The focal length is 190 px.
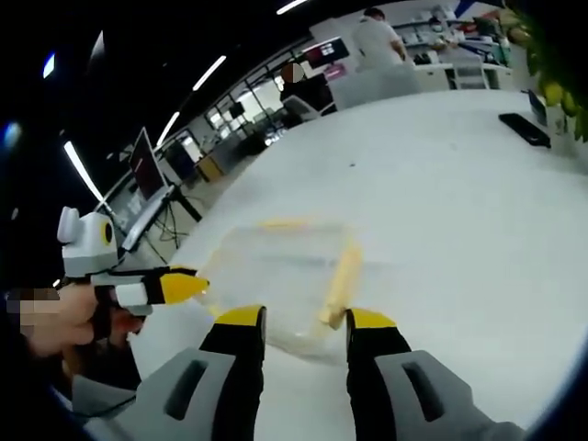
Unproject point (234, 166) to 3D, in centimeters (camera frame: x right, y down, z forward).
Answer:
(-171.8, -143.8, 458.6)

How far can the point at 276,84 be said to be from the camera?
4.20 m

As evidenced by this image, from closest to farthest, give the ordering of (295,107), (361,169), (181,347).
(181,347) → (361,169) → (295,107)

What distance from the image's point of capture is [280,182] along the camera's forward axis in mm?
471

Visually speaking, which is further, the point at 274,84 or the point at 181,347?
the point at 274,84

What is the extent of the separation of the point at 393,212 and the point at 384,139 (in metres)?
0.25

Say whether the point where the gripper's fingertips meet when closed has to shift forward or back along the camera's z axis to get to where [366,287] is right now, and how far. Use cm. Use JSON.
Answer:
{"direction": "forward", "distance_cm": 5.3}

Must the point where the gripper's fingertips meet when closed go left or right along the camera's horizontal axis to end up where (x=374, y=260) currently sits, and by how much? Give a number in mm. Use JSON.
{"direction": "right", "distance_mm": 66}

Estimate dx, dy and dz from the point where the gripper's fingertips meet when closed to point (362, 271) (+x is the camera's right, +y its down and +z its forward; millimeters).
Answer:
(52, -5, 68)

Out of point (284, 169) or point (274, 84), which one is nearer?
point (284, 169)

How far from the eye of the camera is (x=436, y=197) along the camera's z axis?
210 millimetres

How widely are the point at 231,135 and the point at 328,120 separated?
15.059ft

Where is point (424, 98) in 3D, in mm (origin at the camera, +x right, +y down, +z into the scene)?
(456, -466, 509)

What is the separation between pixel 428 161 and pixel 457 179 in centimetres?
7.3

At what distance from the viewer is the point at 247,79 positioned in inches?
164.64

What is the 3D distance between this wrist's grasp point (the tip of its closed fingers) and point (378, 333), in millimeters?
55

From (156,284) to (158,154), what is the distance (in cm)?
607.3

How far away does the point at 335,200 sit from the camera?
1.011 feet

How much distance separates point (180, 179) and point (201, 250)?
5285 millimetres

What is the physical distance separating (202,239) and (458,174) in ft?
1.87

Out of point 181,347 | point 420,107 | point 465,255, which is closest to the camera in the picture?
point 465,255

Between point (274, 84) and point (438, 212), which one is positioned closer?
point (438, 212)

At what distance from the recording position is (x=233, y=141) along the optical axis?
452.4 centimetres

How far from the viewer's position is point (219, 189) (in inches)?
151.20

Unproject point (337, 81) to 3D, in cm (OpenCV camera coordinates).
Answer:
(17.4, -70.6, 76.9)

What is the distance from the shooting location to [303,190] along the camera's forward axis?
38.2 centimetres

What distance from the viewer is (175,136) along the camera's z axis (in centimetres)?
429.6
